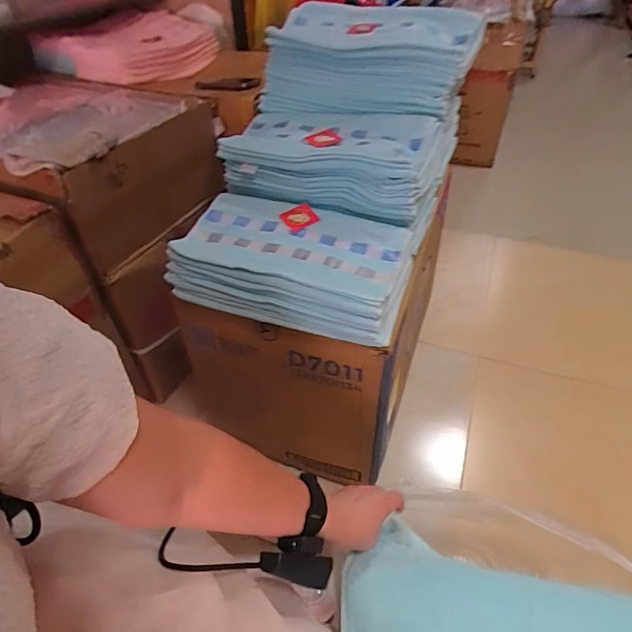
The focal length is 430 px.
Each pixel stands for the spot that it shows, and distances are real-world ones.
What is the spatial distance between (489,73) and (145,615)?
1.93 meters

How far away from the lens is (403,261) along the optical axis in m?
0.61

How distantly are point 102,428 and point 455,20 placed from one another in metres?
0.85

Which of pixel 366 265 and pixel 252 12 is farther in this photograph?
pixel 252 12

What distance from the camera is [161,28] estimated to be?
46.70 inches

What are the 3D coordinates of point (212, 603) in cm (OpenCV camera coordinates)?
(-8.6, 23.9, 35.7)

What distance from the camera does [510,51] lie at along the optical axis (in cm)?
160.5

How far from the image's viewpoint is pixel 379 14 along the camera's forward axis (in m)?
0.75

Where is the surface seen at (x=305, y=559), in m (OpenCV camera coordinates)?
(-0.011, 0.235, 0.415)

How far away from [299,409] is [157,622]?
1.429 feet

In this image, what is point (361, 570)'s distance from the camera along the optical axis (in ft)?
1.67

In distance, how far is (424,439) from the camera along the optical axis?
0.97 metres

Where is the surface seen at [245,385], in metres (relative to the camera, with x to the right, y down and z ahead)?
(-0.125, 0.123, 0.765)

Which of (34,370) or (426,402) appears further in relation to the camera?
(426,402)

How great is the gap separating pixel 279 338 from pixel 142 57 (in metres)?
0.84

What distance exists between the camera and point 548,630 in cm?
40.0

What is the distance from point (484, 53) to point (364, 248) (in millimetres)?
1411

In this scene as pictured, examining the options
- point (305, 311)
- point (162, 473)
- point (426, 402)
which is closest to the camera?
point (162, 473)

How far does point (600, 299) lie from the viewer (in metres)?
1.24

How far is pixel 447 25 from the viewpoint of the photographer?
0.74 m

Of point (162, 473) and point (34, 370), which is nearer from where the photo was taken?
point (34, 370)

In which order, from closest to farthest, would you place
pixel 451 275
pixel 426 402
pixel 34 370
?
pixel 34 370 → pixel 426 402 → pixel 451 275

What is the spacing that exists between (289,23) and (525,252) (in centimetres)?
106.8
